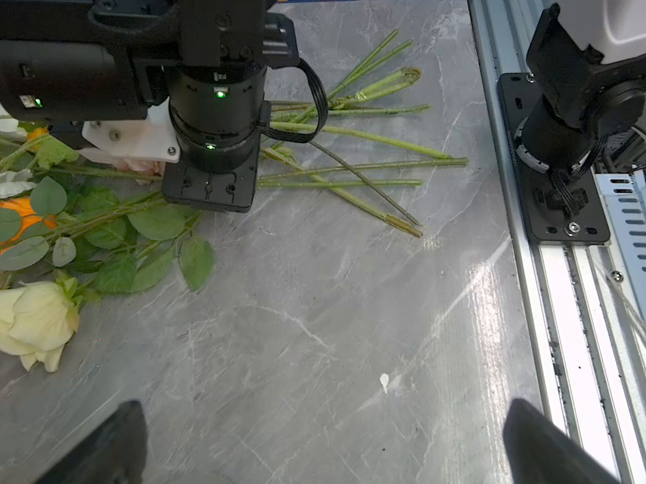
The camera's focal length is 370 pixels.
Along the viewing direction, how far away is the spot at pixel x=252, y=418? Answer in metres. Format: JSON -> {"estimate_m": 0.311}
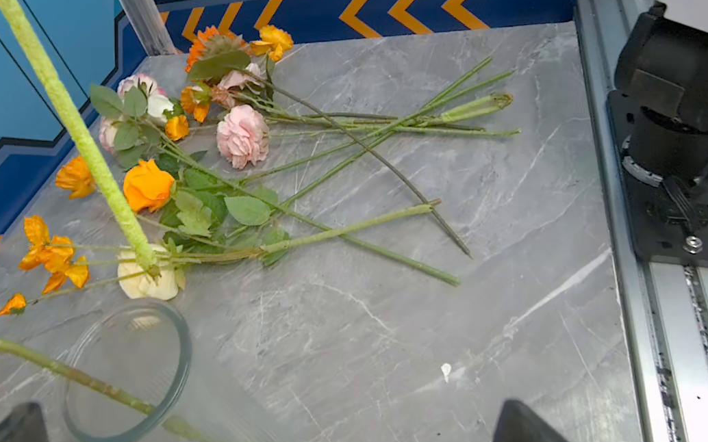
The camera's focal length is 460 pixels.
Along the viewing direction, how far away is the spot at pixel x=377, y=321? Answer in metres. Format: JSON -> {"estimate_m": 0.428}
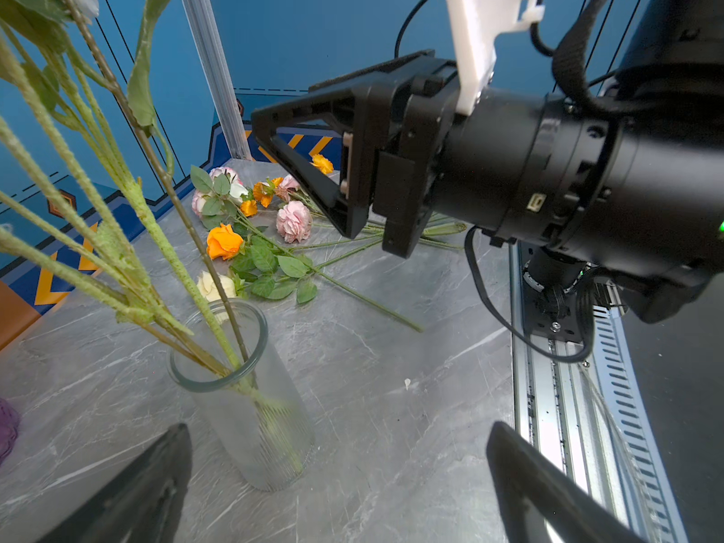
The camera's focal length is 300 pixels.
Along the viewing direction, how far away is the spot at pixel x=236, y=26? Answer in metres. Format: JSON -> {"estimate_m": 0.675}
